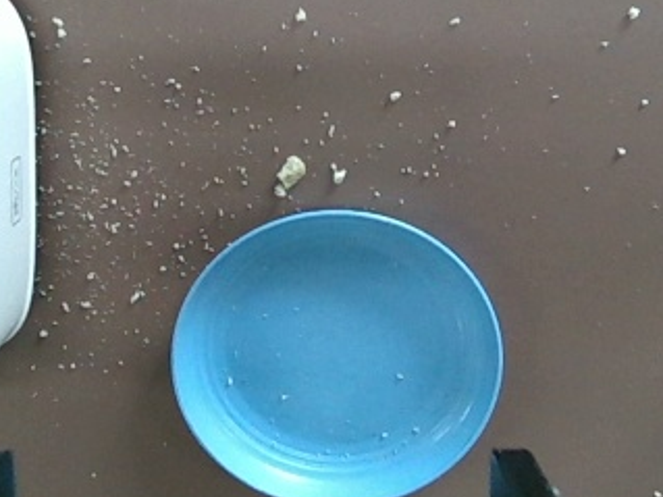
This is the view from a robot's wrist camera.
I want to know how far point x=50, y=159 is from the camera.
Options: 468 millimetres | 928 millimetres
468 millimetres
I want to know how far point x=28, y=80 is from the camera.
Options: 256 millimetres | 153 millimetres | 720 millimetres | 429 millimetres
429 millimetres
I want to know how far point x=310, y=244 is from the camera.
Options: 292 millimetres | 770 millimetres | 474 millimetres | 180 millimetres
474 millimetres
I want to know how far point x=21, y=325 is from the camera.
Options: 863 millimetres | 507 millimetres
507 millimetres
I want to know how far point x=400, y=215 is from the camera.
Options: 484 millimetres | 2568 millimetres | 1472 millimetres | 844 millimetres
484 millimetres
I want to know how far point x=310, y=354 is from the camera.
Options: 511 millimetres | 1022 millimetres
511 millimetres
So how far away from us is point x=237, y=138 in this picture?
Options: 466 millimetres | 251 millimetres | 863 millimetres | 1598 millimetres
466 millimetres
